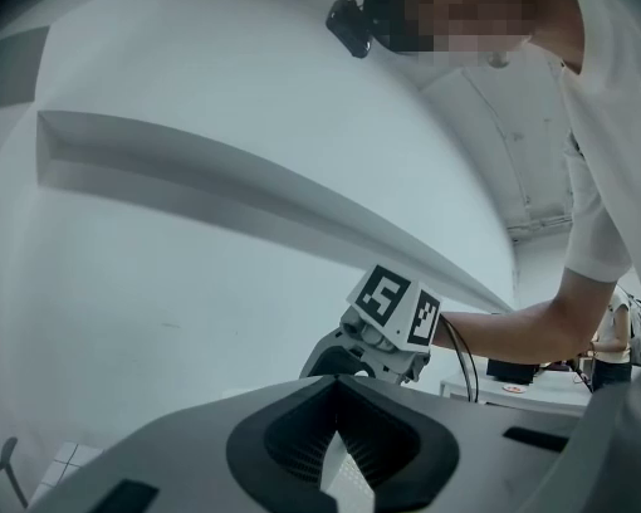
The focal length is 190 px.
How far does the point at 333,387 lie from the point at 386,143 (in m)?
0.916

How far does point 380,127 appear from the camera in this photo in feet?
2.491

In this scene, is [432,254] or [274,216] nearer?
[274,216]

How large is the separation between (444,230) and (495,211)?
7.021 feet

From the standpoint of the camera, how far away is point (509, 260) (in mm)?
2138

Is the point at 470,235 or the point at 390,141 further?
the point at 470,235

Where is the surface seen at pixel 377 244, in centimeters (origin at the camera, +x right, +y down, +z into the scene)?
(24.8, -5.5, 80.3)

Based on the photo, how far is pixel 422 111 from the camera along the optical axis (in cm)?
117.3

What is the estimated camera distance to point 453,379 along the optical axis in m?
0.997

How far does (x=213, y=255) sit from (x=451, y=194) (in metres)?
1.344

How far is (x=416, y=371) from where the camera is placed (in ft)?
0.575

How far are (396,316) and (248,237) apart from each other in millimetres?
501

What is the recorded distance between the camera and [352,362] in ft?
0.791

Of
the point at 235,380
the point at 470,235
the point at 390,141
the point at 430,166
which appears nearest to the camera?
the point at 235,380

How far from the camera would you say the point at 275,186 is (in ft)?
1.837

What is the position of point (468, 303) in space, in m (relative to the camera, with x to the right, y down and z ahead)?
(1.178, 0.356, 1.228)

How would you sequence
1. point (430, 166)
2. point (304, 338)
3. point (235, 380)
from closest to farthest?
point (235, 380)
point (304, 338)
point (430, 166)

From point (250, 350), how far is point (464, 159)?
7.564 ft

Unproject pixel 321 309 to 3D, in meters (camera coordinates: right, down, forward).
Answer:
(0.001, 0.181, 0.624)

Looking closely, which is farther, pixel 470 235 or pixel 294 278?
pixel 470 235

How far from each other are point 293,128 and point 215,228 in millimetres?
363

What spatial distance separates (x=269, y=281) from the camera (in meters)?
0.563

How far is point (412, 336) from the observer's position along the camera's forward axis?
0.155 m
